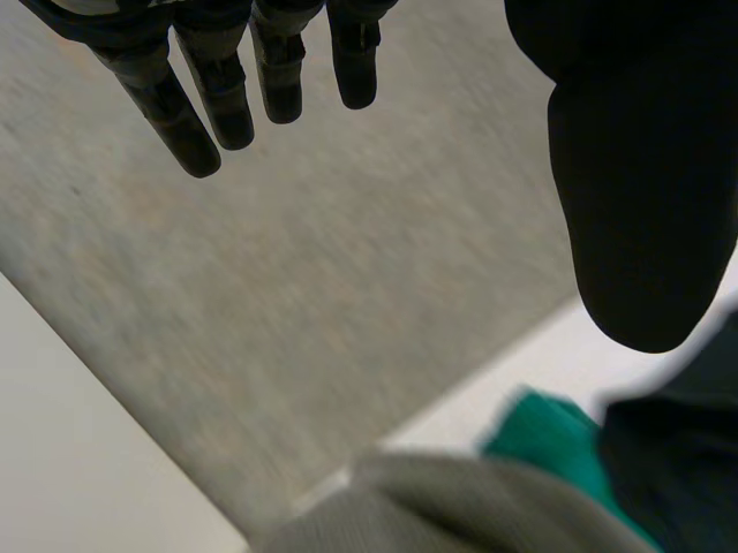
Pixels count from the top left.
how far away is the spot at (36, 311) from the camera in this shot
Answer in cm. Just the number.

52.0

Tell me how far it is between the spot at (571, 288) and the spot at (394, 332). Answer in cm. Just the number.

23.7

does the camera sit more than 96 cm from the spot at (571, 288)
True or false?

false

I want to know how far the spot at (434, 66) is from the camera. Answer in cm. Just the number.

51.7

Find the distance between the spot at (394, 332) and the camera. Answer in cm. Just the number.

56.6

distance the spot at (157, 168) and the spot at (434, 66)
Answer in cm. Just the number.

33.5

